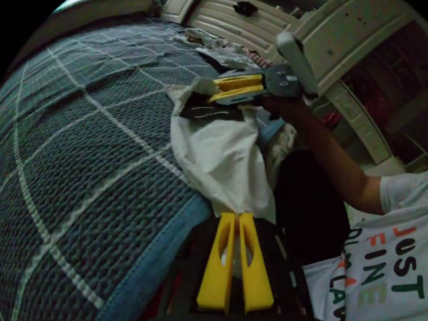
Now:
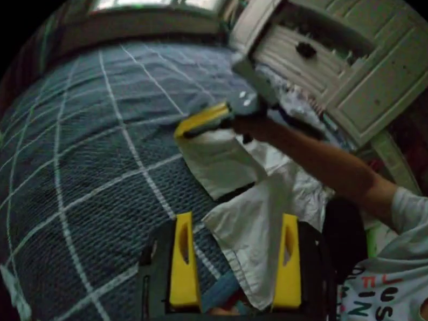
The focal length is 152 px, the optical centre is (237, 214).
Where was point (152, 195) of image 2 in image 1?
[21, 195]
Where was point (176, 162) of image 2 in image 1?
[52, 143]
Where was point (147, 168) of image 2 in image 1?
[23, 162]
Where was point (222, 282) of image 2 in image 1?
[105, 309]
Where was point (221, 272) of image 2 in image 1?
[101, 293]
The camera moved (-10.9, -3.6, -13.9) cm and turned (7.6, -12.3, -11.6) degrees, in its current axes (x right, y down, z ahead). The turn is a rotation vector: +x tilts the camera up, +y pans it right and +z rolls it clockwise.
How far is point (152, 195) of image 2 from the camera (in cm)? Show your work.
Same point in image 1: (21, 195)
Lens distortion: too large to triangulate
Depth by eye ≈ 27.3 cm
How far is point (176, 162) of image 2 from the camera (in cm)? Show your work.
Same point in image 1: (52, 143)
Lens distortion: too large to triangulate
Depth by eye ≈ 33.3 cm
